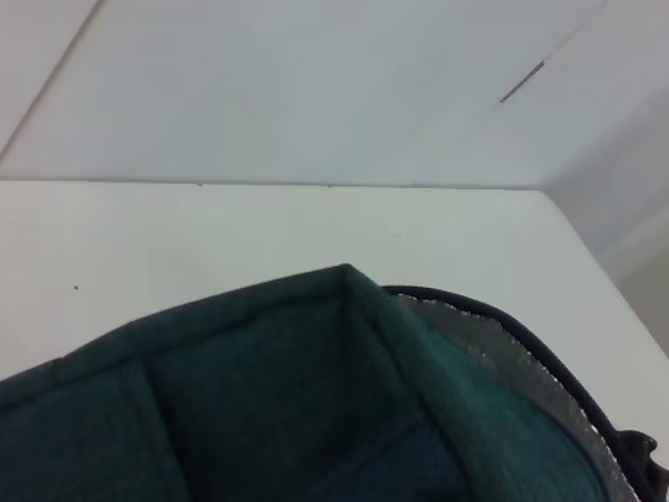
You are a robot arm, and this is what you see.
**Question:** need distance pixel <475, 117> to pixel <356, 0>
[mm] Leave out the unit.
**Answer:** 229

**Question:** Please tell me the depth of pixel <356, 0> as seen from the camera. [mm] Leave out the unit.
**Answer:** 462

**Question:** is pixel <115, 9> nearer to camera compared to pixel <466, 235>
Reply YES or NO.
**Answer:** YES.

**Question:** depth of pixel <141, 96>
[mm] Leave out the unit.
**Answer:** 442

